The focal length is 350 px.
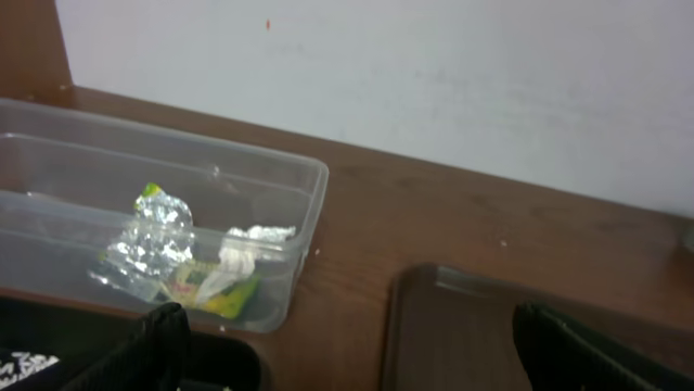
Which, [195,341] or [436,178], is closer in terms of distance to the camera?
[195,341]

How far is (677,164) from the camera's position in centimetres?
58.5

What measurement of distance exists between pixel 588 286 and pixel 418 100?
0.355 metres

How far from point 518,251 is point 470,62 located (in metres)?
0.295

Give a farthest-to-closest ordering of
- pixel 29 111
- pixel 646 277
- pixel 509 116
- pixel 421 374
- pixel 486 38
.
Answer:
pixel 509 116
pixel 486 38
pixel 646 277
pixel 29 111
pixel 421 374

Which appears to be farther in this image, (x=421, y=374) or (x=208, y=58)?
(x=208, y=58)

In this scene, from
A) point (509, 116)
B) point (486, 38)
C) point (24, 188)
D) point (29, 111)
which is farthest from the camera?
point (509, 116)

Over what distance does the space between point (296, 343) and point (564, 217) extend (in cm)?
45.8

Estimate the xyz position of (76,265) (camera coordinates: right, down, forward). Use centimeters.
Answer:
(-20.3, 5.1, 25.9)

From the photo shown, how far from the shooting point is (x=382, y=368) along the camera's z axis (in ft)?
0.889

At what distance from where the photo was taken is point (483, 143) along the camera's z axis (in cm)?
60.4

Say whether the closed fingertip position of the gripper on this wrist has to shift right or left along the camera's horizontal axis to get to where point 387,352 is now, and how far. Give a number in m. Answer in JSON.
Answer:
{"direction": "right", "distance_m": 0.032}

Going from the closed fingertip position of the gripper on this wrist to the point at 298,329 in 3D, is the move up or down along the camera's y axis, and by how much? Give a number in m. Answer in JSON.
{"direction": "down", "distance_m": 0.076}

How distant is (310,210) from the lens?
27.3cm

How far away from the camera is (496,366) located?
0.288 meters

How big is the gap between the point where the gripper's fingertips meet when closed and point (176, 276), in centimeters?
21.1

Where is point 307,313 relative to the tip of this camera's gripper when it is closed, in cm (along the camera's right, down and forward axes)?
(-3.5, 6.7, 20.9)

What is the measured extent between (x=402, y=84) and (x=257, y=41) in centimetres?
24.3

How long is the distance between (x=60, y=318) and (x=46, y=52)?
567 millimetres

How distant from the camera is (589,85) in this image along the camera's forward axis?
54.0cm

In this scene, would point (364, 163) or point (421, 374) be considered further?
point (364, 163)

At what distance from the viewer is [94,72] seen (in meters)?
0.617

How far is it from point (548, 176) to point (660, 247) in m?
0.187

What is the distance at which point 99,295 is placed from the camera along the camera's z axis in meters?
0.276

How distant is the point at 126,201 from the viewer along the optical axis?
369mm

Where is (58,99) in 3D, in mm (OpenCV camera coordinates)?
(-488, -163, 583)

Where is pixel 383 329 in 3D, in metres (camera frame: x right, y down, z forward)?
(0.029, 0.115, 0.303)
